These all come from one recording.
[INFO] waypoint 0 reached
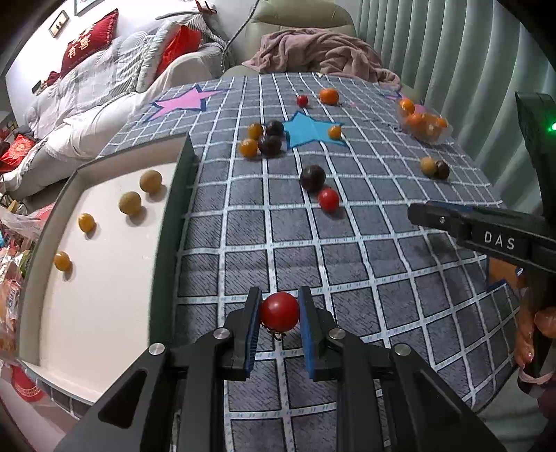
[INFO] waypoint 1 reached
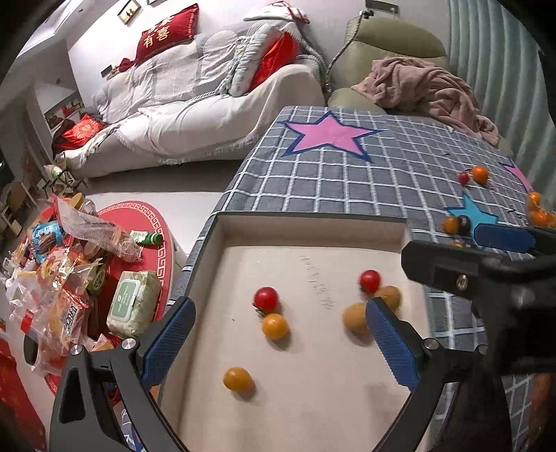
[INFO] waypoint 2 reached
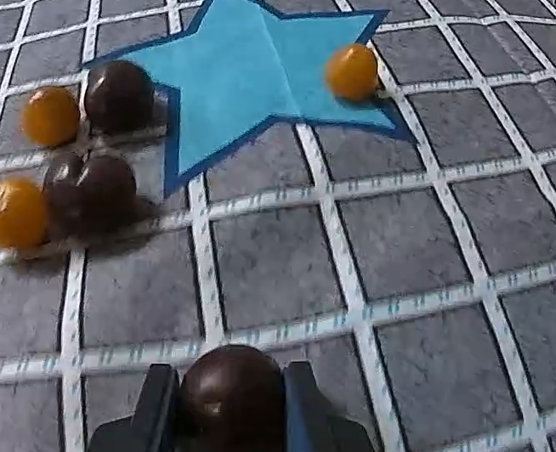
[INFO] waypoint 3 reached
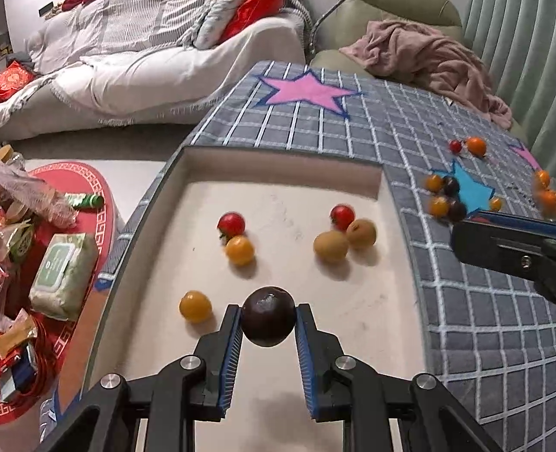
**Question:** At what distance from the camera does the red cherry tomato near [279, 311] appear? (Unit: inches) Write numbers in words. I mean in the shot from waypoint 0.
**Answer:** Four inches

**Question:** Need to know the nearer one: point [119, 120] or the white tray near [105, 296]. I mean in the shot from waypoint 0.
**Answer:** The white tray near [105, 296]

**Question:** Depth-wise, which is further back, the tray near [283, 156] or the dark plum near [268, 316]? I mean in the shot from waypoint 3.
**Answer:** The tray

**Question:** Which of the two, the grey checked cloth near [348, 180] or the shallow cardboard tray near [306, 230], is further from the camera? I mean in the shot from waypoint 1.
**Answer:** The grey checked cloth

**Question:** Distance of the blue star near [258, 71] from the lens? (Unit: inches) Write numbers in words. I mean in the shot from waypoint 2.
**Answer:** Eight inches

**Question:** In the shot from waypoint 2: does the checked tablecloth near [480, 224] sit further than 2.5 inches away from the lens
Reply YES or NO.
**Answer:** YES

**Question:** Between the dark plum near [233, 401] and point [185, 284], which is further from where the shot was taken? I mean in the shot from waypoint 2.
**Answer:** Point [185, 284]

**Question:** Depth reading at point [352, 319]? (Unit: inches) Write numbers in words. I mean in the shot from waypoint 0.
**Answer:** Six inches

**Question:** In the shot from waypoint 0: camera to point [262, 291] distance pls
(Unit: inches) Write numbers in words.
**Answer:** Six inches

